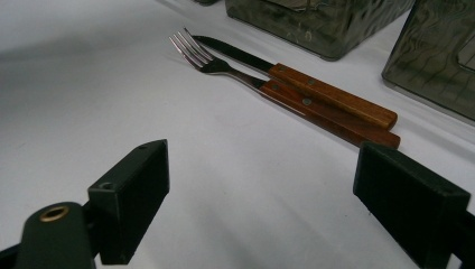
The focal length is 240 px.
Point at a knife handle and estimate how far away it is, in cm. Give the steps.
Pixel: (311, 86)
Edges: (272, 69), (395, 123)
Apparent span = sqrt((395 - 272)^2 + (123 - 69)^2) = 134 px
Real span ≈ 9.4 cm
Distance = focal length * real span / apparent span = 240 * 9.4 / 134 = 16.8 cm
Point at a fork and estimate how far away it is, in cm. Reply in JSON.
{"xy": [343, 124], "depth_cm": 15.3}
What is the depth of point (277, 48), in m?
0.23
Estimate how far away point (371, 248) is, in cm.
11.5
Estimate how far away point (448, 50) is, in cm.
14.4
